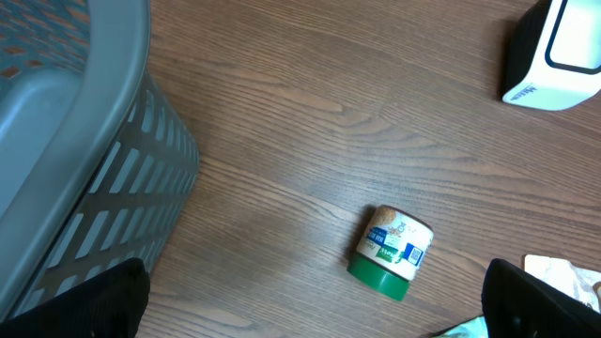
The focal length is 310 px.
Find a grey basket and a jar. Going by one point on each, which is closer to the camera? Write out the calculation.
Grey basket: pixel (95, 128), depth ≈ 9.6 cm
Jar: pixel (387, 259), depth ≈ 30.6 cm
Compare the depths: 9.6 < 30.6
Answer: grey basket
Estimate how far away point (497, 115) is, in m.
0.399
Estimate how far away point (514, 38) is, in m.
0.394
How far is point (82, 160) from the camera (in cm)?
9.6
